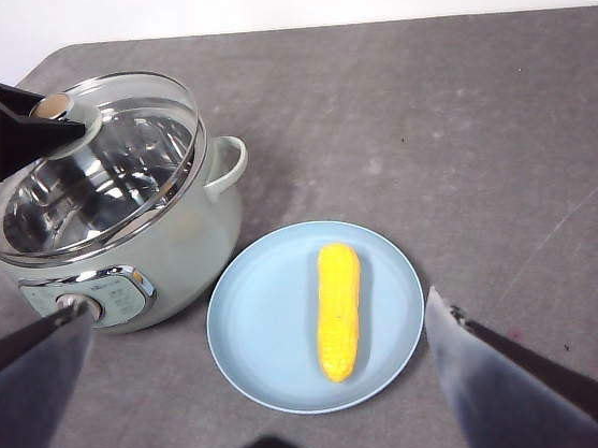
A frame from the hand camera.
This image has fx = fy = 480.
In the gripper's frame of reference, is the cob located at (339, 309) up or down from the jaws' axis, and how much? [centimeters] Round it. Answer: 15 cm down
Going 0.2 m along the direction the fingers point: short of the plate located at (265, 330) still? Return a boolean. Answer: true
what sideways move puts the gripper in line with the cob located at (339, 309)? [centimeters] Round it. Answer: 7 cm to the right
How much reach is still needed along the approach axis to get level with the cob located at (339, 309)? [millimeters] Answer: 243 mm
